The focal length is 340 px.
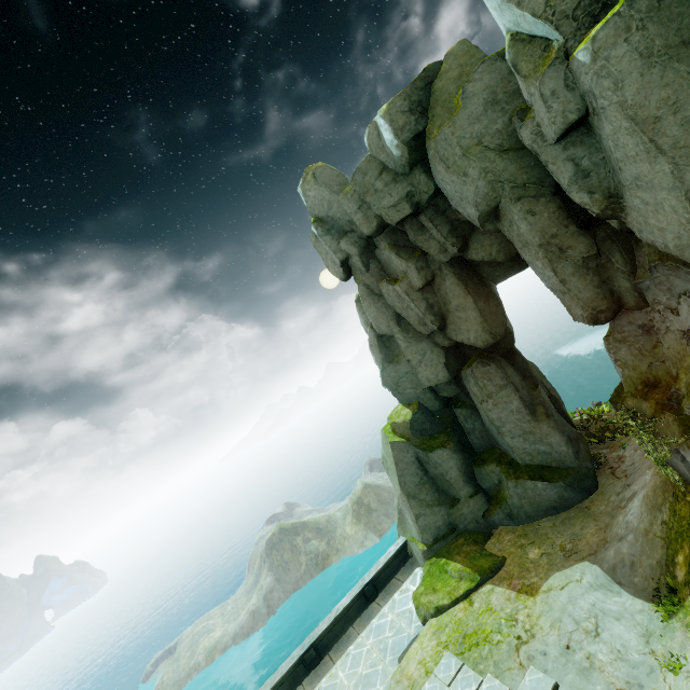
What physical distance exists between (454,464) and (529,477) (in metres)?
3.37

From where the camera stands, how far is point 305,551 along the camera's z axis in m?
48.8

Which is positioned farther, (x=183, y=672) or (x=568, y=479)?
(x=183, y=672)

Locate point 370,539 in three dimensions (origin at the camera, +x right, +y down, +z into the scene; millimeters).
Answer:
(3328, 25559, 45312)

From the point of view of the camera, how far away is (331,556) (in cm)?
4709

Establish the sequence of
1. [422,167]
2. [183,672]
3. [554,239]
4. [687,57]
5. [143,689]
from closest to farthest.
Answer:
[687,57] < [554,239] < [422,167] < [183,672] < [143,689]

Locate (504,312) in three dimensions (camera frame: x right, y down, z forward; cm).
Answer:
(689, -143, 1495)

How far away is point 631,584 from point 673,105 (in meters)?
11.9

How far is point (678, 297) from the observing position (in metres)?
8.11

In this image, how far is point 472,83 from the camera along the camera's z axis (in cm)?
966

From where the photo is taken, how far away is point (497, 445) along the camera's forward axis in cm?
1681

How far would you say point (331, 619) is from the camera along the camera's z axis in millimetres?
16406

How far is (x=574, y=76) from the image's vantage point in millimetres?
6531

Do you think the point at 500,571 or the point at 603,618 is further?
the point at 500,571

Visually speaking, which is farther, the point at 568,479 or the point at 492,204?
the point at 568,479

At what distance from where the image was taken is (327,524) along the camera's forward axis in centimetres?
5131

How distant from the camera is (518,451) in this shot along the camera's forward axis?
1530 cm

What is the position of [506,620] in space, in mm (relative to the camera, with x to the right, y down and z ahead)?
(5278, 9020, 11297)

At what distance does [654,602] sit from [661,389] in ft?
18.6

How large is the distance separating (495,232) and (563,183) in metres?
3.41

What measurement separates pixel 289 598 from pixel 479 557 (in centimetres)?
4172

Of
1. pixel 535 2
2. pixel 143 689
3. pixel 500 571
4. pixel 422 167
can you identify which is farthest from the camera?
pixel 143 689

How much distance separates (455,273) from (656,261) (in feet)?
23.6
